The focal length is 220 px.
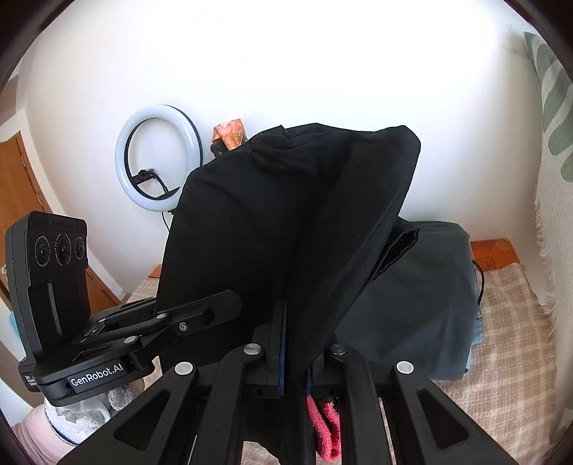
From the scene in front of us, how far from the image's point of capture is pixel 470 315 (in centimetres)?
16.2

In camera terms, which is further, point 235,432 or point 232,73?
point 232,73

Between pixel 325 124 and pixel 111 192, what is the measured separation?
31.63 inches

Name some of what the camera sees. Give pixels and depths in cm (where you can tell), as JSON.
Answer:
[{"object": "ring light", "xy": [158, 157]}, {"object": "black pants", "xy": [287, 215], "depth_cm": 13.6}]

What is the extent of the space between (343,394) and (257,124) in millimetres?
388

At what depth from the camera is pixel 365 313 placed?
10.41 inches

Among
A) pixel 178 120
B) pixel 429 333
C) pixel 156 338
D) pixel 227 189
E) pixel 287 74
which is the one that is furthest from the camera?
pixel 178 120

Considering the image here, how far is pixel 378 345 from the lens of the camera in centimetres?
21.5

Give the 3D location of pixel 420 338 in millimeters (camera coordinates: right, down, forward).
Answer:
(137, 95, 186)

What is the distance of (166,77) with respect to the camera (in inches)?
11.56

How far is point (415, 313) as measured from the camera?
0.691ft

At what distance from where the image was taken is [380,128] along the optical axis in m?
0.279

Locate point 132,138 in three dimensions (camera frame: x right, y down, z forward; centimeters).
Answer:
(-39.1, -27.4, 39.7)

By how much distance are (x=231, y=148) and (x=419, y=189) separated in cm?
32.2

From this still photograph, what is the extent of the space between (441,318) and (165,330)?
24.0 cm

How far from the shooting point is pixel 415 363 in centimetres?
17.4

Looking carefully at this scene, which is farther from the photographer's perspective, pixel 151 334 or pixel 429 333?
pixel 429 333

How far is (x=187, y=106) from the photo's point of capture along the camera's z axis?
0.336 meters
